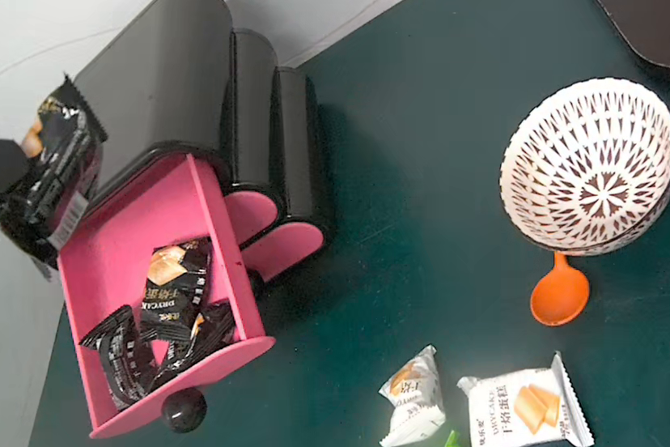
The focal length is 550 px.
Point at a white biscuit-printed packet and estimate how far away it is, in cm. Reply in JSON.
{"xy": [523, 407], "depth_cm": 35.9}
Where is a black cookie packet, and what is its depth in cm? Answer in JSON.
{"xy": [44, 205], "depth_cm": 24.3}
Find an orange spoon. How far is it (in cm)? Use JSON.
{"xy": [561, 292], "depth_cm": 37.8}
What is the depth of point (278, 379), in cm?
49.2
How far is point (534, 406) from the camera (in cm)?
35.4
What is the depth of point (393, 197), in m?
0.502
